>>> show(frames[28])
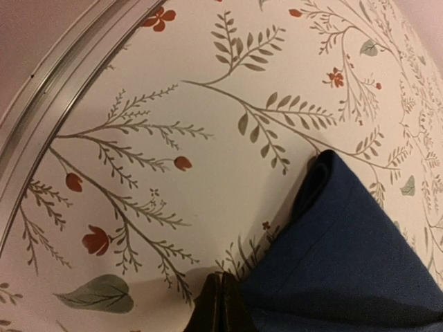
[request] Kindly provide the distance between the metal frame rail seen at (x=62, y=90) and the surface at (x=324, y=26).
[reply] roughly 155 millimeters
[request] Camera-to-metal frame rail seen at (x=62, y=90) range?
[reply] roughly 79 millimeters
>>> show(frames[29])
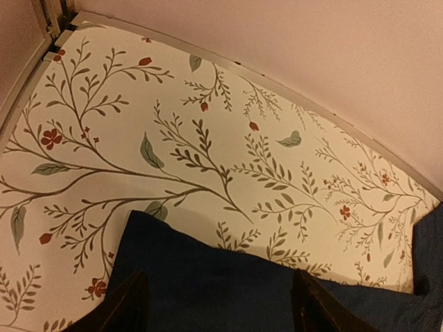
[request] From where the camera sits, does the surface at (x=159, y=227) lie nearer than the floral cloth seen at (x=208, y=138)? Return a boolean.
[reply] true
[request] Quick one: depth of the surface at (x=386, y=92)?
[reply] roughly 192 millimeters
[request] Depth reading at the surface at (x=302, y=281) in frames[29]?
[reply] roughly 80 millimeters
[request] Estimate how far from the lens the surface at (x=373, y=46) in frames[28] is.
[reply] roughly 148 millimeters
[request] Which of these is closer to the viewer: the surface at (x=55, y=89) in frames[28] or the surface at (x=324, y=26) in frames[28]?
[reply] the surface at (x=55, y=89) in frames[28]
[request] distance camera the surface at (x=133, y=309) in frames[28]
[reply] roughly 83 millimeters
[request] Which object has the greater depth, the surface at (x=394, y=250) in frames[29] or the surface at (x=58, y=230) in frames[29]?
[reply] the surface at (x=394, y=250) in frames[29]
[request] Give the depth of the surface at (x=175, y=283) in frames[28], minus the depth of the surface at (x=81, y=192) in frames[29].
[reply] -47 millimeters
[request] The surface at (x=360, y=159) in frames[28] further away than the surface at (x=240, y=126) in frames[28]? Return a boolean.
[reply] true
